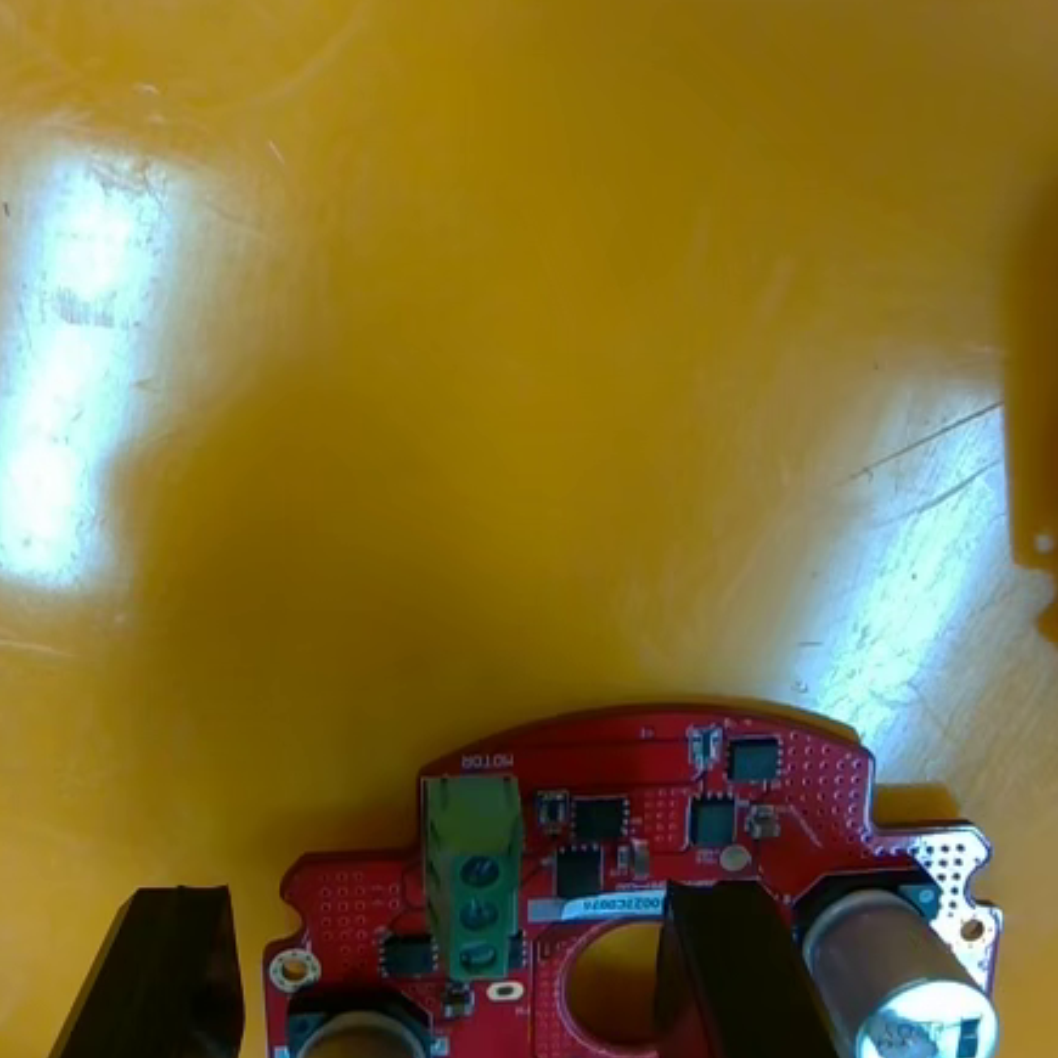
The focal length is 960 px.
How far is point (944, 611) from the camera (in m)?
0.107
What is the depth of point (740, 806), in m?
0.112
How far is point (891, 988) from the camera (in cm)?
10.0
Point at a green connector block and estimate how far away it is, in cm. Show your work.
Pixel: (473, 845)
Edge pixels: (473, 779), (473, 978)
Size in the image = 978 - 779 = 199 px
True size ≈ 2.1 cm
Distance from the camera = focal length * true size / size in the image = 960 * 2.1 / 199 = 10.1 cm
